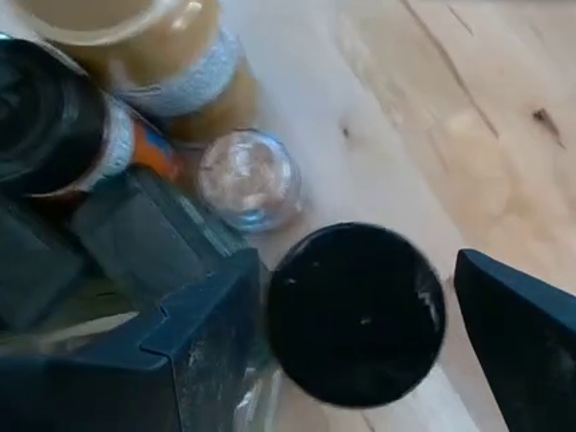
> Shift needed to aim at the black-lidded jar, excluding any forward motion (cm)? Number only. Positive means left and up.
0.2, -0.8
